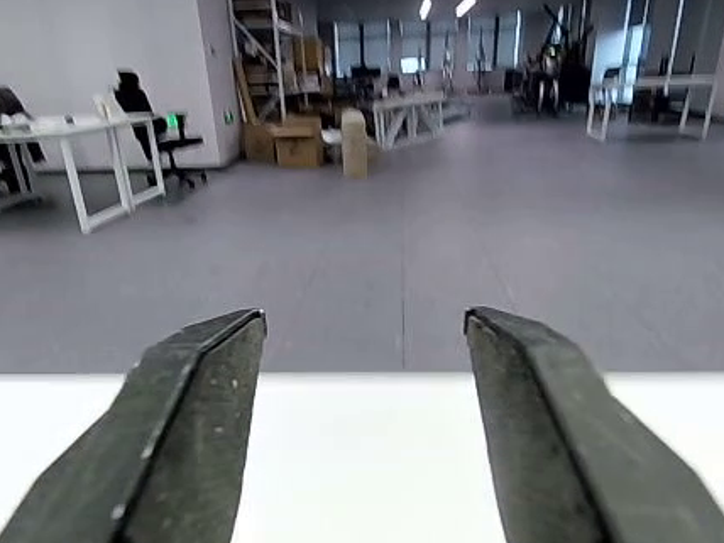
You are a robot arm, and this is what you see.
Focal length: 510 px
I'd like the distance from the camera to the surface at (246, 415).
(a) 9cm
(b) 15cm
a

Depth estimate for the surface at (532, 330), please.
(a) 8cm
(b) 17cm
a

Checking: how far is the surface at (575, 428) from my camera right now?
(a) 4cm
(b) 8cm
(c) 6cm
c

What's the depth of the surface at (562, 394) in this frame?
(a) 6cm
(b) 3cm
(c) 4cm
a

